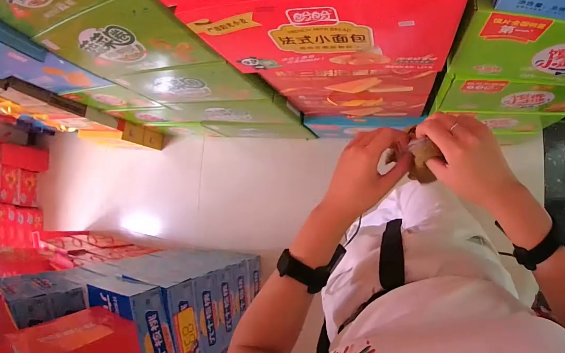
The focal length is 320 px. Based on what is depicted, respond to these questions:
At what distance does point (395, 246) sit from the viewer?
1.379ft

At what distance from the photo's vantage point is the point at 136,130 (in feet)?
4.494

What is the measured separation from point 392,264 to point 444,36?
0.324 metres

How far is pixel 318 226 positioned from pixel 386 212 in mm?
594

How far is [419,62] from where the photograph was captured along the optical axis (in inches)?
18.72

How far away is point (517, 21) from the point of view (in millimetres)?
305

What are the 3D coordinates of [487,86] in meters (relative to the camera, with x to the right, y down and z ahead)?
(0.415, -0.184, 0.544)

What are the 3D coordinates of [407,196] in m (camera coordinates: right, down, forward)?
(0.316, 0.054, 0.779)

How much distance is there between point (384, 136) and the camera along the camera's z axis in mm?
334

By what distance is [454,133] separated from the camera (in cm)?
27.6

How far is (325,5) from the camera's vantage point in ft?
1.158

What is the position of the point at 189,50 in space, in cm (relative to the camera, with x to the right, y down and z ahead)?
(-19.3, -23.0, 57.3)

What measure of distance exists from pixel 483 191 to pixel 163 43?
0.570 meters

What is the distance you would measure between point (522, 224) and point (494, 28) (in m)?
0.282

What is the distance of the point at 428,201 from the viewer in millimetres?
658

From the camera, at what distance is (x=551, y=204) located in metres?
1.013
